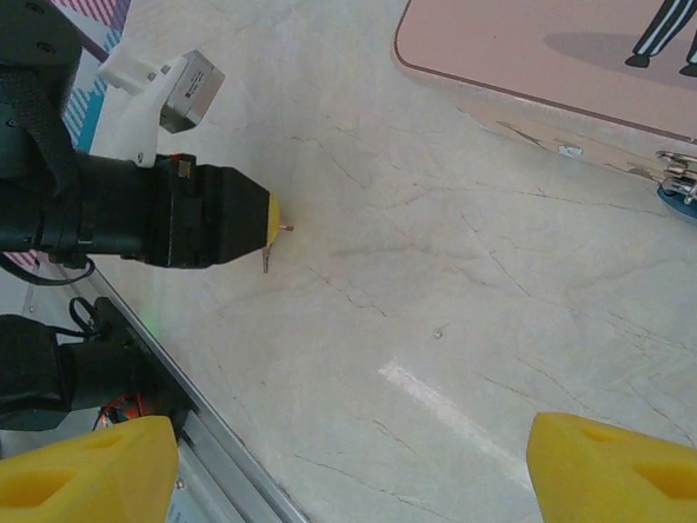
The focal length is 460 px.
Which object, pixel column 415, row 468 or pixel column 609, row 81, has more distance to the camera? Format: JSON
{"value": "pixel column 415, row 468"}
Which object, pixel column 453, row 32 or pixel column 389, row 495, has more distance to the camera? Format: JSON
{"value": "pixel column 389, row 495"}
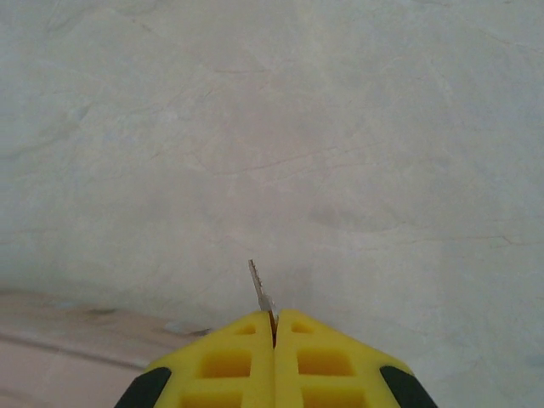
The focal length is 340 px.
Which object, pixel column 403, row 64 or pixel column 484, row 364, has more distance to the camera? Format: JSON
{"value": "pixel column 403, row 64"}
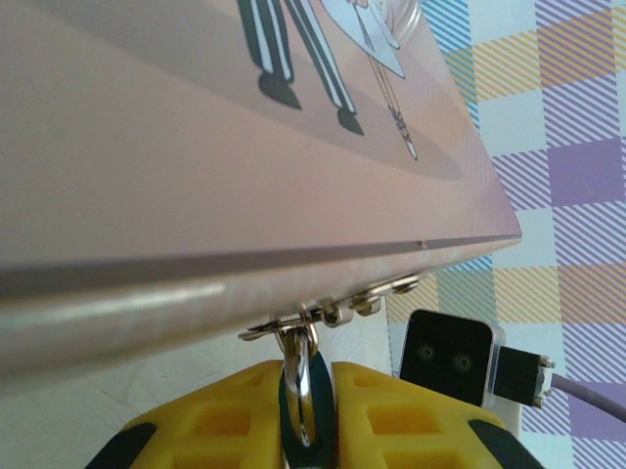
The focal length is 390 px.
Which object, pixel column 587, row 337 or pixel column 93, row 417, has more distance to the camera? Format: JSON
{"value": "pixel column 587, row 337"}
